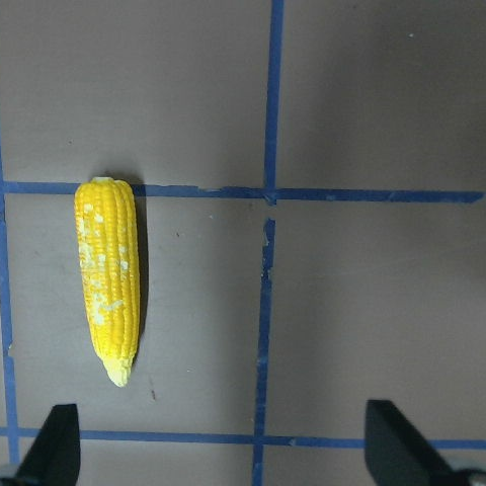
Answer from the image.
- Gripper needs to face the corn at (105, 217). What's the shift across and up/down? A rough figure will do. Reply in plain English.
- For the TCP to aim directly at the corn, the required in-plane correction is 73 millimetres left and 55 millimetres up.
- Teleop check — nudging the hand 100 millimetres forward, would it still be short of the corn?
- yes
